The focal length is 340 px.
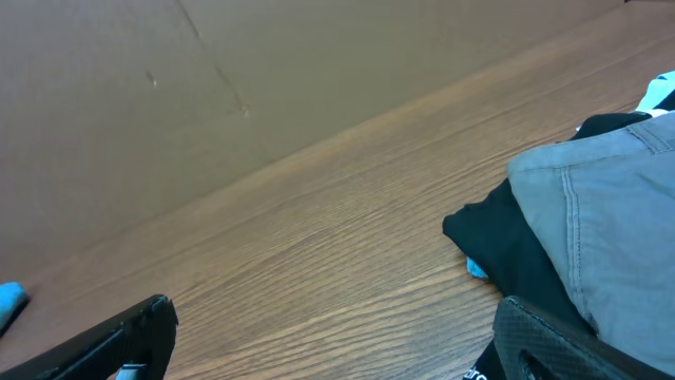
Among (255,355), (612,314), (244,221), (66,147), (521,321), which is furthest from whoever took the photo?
(66,147)

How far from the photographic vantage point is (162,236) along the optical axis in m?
0.584

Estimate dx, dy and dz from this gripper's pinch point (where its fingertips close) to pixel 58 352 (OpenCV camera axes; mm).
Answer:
(-50, -5, -33)

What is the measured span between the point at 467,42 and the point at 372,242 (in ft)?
1.346

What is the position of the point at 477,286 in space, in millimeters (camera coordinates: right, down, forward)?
(115, 79, 275)

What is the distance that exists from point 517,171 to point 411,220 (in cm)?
11.3

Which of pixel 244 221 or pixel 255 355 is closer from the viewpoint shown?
pixel 255 355

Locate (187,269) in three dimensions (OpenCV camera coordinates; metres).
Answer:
(-0.203, 0.112, 0.470)

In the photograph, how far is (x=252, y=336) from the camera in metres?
0.331

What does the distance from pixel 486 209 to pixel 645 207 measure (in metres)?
0.100

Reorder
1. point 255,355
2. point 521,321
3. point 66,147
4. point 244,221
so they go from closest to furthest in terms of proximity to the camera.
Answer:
point 521,321 < point 255,355 < point 244,221 < point 66,147

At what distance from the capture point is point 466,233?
0.891 ft

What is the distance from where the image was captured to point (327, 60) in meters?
0.560

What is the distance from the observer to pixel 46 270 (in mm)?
680

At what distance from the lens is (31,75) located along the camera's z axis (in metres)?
0.508

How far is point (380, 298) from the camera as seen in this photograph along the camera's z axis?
0.305 metres

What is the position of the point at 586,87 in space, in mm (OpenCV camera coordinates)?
(319, -128, 428)

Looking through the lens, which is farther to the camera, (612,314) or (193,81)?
(193,81)

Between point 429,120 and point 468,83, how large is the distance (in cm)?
11.3

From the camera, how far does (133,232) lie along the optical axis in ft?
2.132

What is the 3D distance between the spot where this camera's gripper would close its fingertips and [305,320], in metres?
0.243

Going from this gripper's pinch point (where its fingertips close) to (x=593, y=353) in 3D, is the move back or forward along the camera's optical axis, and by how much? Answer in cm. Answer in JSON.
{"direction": "back", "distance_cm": 3.3}

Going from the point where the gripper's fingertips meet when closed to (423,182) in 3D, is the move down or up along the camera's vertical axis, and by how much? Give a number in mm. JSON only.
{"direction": "up", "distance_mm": 43}

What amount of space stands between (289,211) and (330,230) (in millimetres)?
95

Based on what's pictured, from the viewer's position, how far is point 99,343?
6.6 cm

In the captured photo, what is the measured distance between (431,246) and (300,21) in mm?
399

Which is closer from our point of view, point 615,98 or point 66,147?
point 615,98
